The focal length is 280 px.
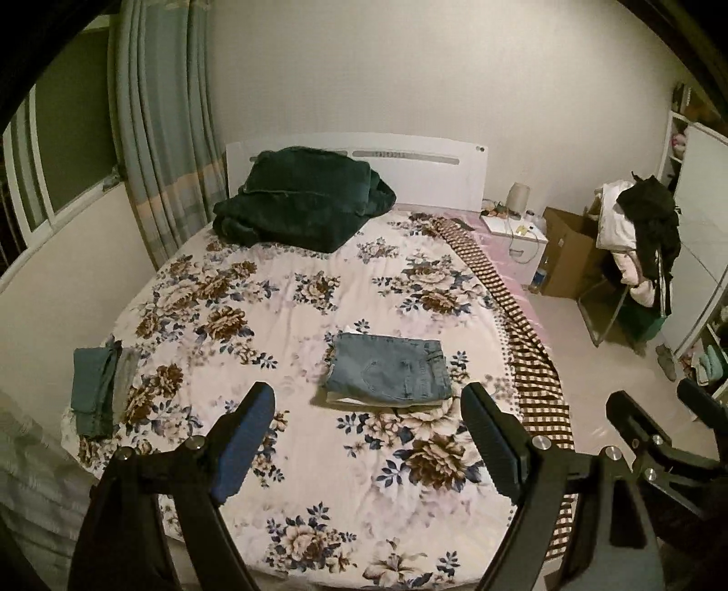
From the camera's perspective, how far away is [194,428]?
65.5cm

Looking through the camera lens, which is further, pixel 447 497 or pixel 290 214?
pixel 290 214

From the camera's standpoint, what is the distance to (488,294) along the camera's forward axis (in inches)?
43.69

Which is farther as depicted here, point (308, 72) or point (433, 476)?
point (308, 72)

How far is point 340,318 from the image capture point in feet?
3.320

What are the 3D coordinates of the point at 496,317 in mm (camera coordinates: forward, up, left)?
(1003, -43, -522)

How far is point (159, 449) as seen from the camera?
1.912ft

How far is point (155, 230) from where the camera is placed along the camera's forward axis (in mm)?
1324

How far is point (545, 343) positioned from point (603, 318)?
1483 mm

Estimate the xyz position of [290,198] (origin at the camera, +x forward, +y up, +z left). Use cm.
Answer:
(138.5, 58.1, 39.5)

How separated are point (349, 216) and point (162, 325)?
1.097m

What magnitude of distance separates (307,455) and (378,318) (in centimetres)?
54.4

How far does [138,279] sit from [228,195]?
3.427 ft

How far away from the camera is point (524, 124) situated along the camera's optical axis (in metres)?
1.413

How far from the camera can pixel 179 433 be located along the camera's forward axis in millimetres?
634

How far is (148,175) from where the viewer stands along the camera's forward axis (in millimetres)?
1119

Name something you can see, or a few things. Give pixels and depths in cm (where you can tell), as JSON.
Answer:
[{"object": "checked cloth", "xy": [519, 328], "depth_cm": 95.5}, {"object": "dark green blanket", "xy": [300, 200], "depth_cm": 138.8}, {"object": "floral bedspread", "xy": [282, 291], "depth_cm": 111.6}, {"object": "nightstand", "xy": [514, 240], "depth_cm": 168.4}, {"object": "clothes-laden chair", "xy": [637, 237]}, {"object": "folded green garment", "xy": [98, 390]}]

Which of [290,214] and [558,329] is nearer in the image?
[290,214]
